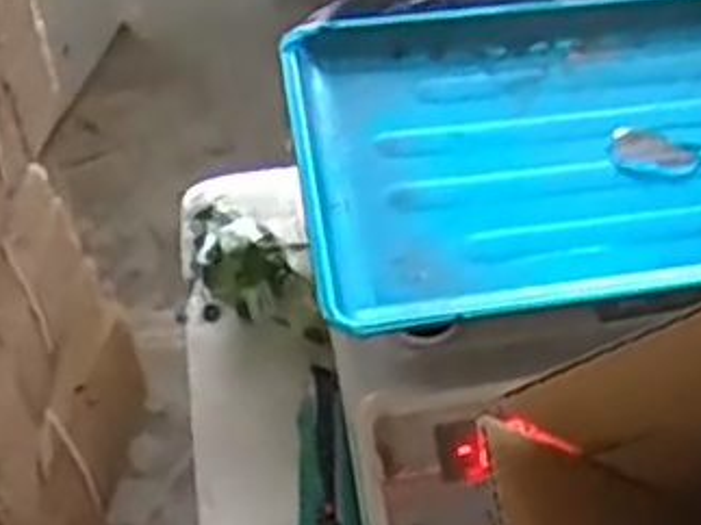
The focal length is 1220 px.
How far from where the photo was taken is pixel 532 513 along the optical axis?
0.34m

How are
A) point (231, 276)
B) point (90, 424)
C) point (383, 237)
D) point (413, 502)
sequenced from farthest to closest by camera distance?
1. point (90, 424)
2. point (231, 276)
3. point (383, 237)
4. point (413, 502)

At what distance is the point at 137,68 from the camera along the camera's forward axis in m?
1.51

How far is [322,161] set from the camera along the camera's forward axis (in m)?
0.63

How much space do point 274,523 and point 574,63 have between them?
1.036 feet

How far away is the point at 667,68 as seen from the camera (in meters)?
0.70

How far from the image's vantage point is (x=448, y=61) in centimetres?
70.7

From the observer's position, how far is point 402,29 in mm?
717

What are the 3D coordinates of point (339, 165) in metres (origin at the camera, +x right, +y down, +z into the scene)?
(-0.005, -0.049, 0.627)

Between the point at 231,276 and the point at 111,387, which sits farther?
the point at 111,387

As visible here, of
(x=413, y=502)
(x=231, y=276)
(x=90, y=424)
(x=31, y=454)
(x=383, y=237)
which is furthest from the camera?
(x=90, y=424)

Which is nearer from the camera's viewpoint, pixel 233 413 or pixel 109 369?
pixel 233 413

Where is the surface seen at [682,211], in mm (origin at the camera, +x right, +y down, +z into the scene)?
(172, -27, 618)

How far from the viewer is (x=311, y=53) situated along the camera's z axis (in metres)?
0.70

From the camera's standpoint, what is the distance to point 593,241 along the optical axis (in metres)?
0.60

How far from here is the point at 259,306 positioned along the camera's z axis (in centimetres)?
67.4

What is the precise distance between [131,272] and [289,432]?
629mm

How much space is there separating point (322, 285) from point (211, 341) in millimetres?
143

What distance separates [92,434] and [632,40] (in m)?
0.53

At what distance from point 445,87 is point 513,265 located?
0.491ft

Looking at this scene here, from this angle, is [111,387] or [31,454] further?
[111,387]

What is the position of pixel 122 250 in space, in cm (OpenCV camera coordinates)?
(-22.6, -1.2, 127.2)

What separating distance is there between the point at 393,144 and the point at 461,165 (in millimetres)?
38
